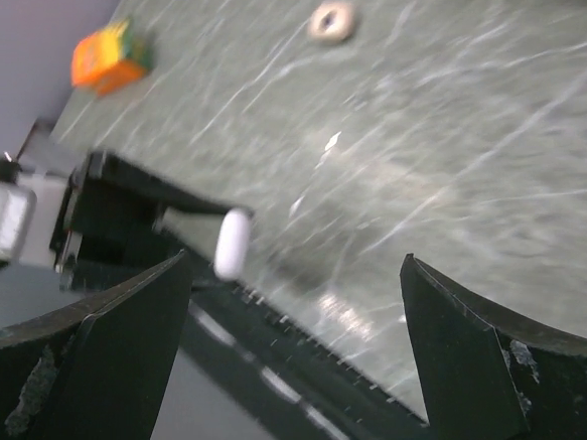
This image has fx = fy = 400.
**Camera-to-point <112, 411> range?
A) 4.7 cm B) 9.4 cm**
B

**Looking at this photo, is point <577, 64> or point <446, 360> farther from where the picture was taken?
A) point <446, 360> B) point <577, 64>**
B

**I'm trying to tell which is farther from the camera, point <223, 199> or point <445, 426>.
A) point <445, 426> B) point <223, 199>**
B

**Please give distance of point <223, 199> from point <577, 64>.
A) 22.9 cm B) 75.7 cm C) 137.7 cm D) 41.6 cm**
D

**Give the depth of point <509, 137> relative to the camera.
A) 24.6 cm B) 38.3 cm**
B

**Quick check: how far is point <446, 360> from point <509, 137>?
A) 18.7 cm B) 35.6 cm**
B

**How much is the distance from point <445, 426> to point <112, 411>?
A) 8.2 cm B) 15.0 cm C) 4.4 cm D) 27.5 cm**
A

